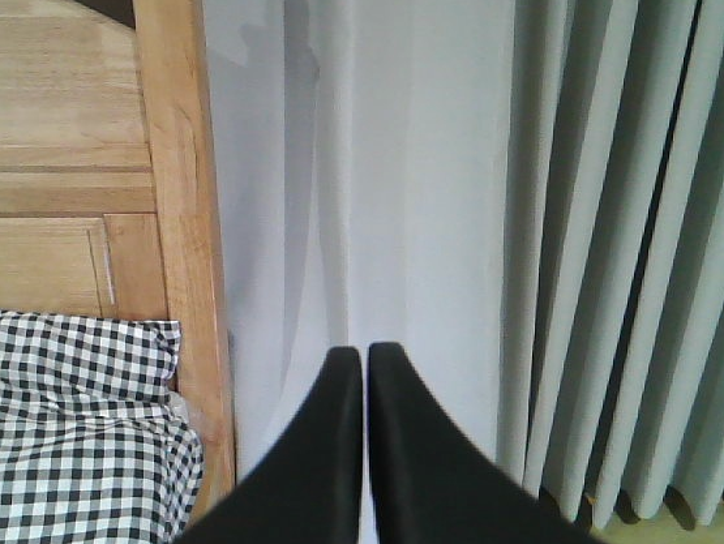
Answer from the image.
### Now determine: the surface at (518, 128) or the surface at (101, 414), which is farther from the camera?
the surface at (518, 128)

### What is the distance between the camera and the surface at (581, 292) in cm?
108.7 cm

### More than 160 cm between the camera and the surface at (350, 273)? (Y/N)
N

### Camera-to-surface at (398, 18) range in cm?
81.5 cm

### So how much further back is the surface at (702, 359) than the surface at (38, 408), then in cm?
40.8 cm

